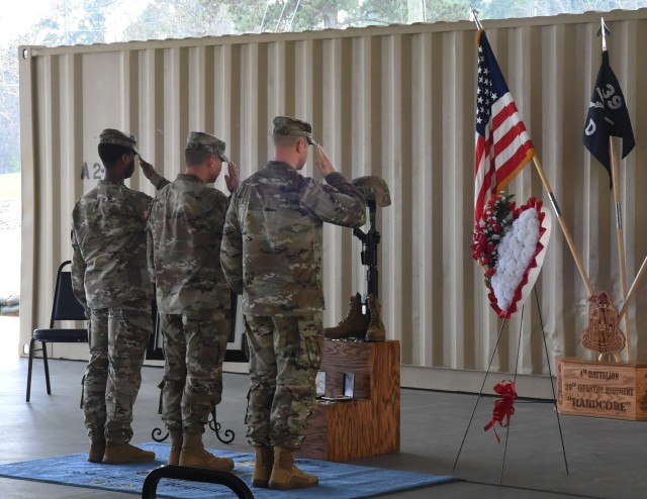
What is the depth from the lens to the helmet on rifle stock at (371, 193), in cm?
979.3
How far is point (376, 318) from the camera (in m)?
9.605
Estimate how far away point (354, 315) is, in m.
9.810
